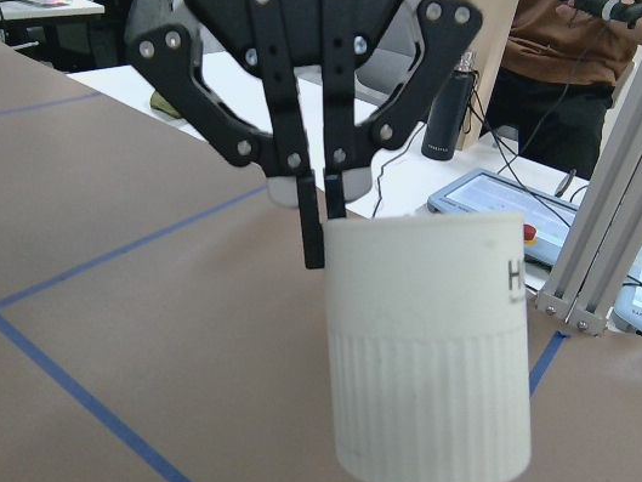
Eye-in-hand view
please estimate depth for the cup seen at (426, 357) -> Approximately 184 mm.
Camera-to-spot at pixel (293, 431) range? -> Around 422 mm.
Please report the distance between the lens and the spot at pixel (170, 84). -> About 196 mm from the camera.
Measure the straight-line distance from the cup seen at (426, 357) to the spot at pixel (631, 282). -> About 744 mm.
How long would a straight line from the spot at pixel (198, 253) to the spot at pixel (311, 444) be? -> Around 260 mm, point to point.
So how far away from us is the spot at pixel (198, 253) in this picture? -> 599 mm from the camera.
